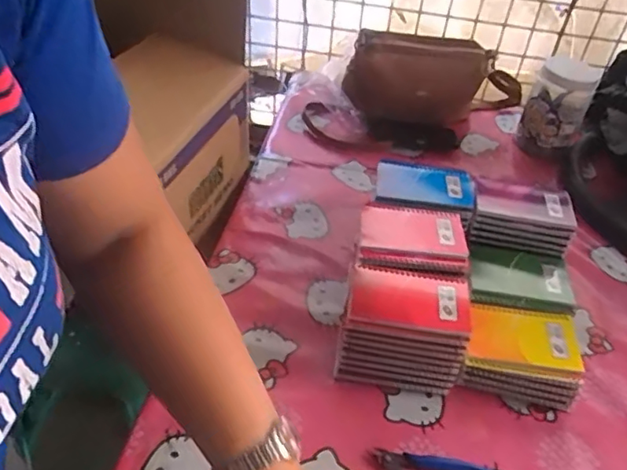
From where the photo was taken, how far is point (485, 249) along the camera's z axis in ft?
2.501

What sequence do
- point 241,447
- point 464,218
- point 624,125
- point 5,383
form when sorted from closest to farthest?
point 5,383 < point 241,447 < point 464,218 < point 624,125

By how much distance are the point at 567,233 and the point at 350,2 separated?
24.12 inches

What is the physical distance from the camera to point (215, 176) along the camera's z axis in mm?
820

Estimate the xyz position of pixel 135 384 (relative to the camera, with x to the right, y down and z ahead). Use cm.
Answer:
(-25.9, 22.0, 84.4)

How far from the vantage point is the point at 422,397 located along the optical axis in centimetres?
62.5

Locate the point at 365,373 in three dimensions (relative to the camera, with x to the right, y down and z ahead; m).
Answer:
(0.059, 0.156, 0.629)

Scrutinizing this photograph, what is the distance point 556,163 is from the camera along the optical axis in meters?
0.972

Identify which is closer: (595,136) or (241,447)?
(241,447)

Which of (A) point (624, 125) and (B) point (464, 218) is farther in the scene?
(A) point (624, 125)

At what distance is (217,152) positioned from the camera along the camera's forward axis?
0.815m

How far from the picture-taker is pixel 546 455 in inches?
22.82

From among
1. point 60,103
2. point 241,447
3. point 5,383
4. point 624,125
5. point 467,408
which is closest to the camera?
point 5,383

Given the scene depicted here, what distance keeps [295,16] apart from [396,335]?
73.9 centimetres

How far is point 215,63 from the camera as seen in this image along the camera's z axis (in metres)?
0.802

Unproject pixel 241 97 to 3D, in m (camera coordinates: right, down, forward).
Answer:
(-0.104, -0.202, 0.834)

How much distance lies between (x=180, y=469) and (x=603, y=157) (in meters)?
0.856

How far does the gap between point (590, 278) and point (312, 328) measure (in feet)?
1.340

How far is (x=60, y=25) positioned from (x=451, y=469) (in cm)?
51.8

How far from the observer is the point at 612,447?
0.589 meters

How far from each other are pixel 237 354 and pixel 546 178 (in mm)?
707

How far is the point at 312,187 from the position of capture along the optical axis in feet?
2.933

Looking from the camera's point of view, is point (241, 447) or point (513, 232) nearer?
point (241, 447)
